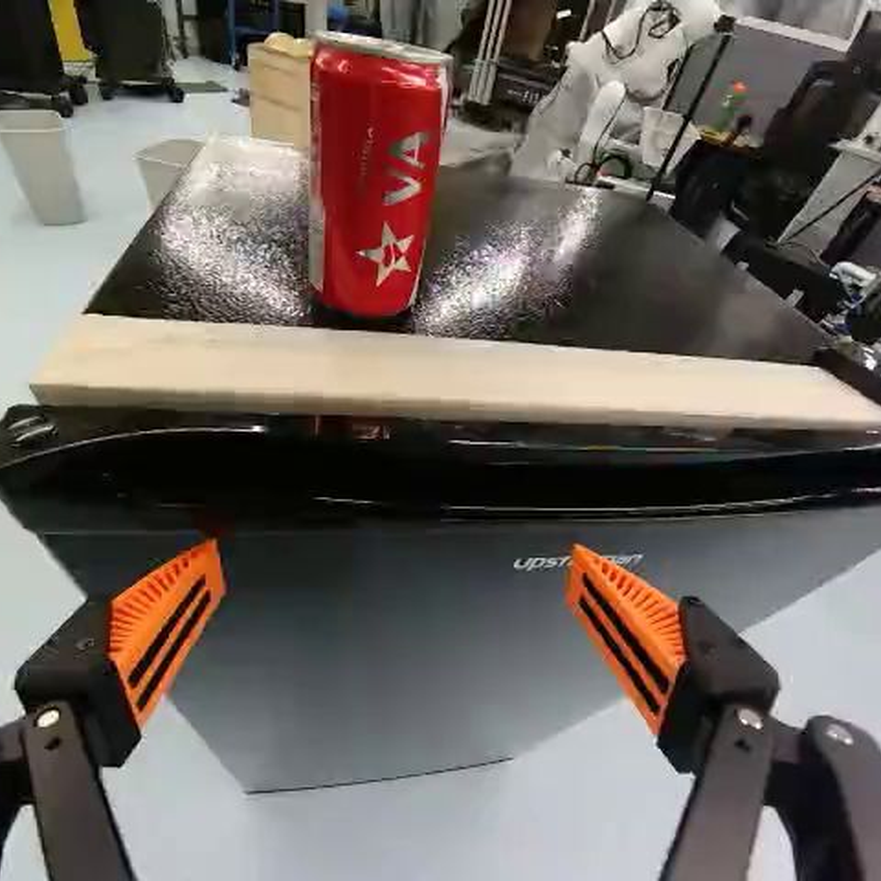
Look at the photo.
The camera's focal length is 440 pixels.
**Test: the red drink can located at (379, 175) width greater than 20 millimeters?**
yes

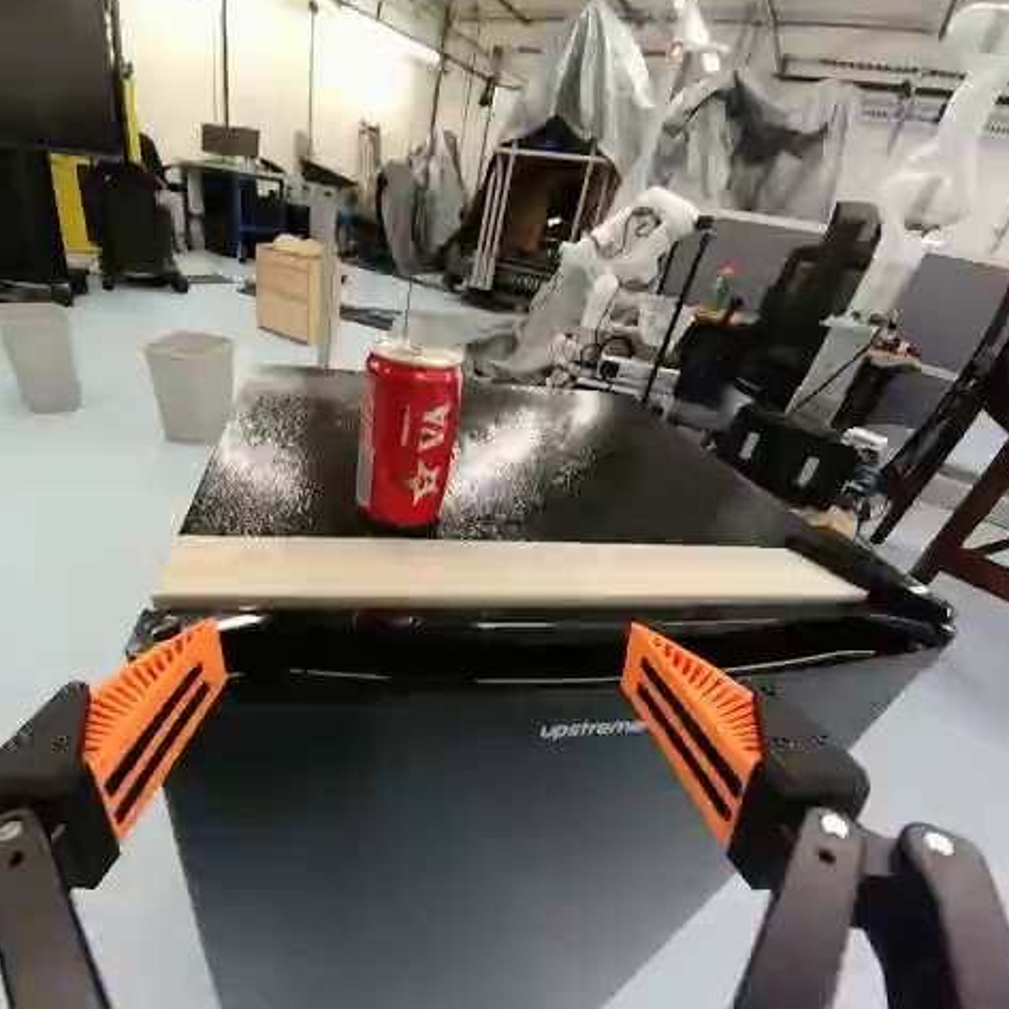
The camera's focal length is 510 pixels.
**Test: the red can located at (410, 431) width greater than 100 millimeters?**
no

